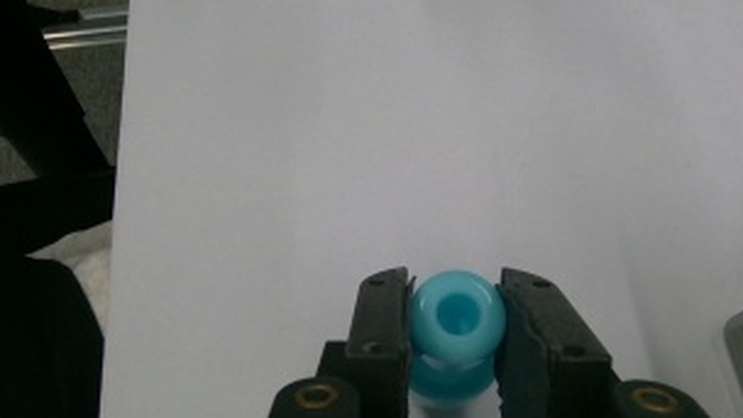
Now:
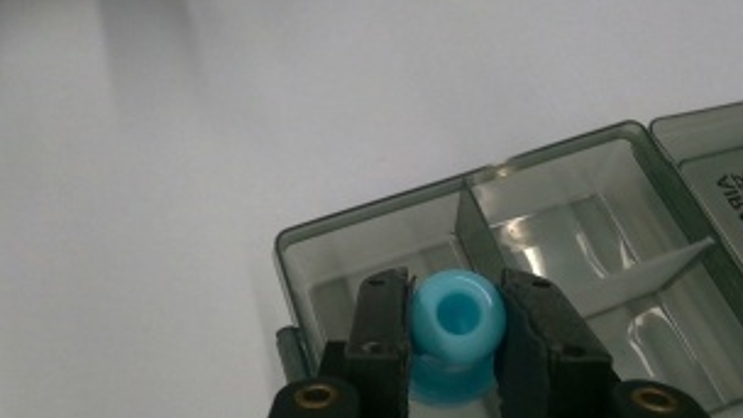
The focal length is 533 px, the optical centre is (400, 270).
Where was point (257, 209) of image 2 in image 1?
[635, 191]
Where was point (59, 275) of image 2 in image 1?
[350, 235]
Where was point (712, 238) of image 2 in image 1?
out of view
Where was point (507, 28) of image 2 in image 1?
out of view
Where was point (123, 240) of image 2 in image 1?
[440, 202]
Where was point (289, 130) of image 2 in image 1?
[676, 84]
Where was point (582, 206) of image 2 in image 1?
out of view
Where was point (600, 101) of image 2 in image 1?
out of view
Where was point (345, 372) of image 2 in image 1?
on the gripper
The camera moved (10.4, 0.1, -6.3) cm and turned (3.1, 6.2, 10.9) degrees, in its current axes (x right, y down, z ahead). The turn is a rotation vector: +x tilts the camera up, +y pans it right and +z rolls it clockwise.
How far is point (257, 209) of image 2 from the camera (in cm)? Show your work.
Match in image 1: (635, 191)
Lens distortion: small
Without the rotation = (635, 191) rotated by (-3.1, -6.2, -10.9) degrees = (552, 187)
Parallax in x = 552 − 257 = 295 px
Pixels from centre = 552 − 400 = 152 px
Depth = (focal length × move right − pixels from centre × move ahead) / parallax = (533 × 10.4 − 152 × (-6.3)) / 295 = (5543.2 − (-957.6)) / 295 = 6500.8 / 295 = 22.0 cm
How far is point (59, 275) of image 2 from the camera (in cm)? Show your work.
Match in image 1: (350, 235)
Lens distortion: small
Without the rotation = (350, 235) rotated by (-3.1, -6.2, -10.9) degrees = (288, 279)
Parallax in x = 288 − 59 = 229 px
Pixels from centre = 288 − 400 = -112 px
Depth = (focal length × move right − pixels from centre × move ahead) / parallax = (533 × 10.4 − (-112) × (-6.3)) / 229 = (5543.2 − 705.6) / 229 = 4837.6 / 229 = 21.1 cm
